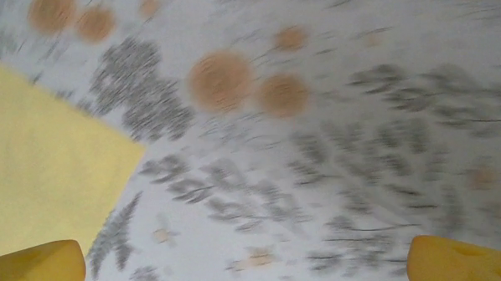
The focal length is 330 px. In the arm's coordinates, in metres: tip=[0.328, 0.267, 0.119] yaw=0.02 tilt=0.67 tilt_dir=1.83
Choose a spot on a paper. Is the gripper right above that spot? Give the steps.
Paper: at (52, 170)
Where the gripper would land: (276, 226)
Offset right in the picture ≈ -0.153 m
Offset up in the picture ≈ 0.038 m
Picture right, in the arm's axes = (cos(yaw), sin(yaw)) = (cos(0.02), sin(0.02)) = (1.000, 0.020)
Picture up, in the arm's axes = (-sin(yaw), cos(yaw)) = (-0.020, 1.000)
Move = offset right × picture right + offset up × picture up = -0.153 × (1.000, 0.020) + 0.038 × (-0.020, 1.000) = (-0.154, 0.035) m
New position = tip + move = (0.328, 0.267) + (-0.154, 0.035) = (0.174, 0.302) m
Distance to move = √((-0.154)² + 0.035²) = 0.158 m
Lined up (within 0.02 m)? 0.158 ≥ 0.02, so no
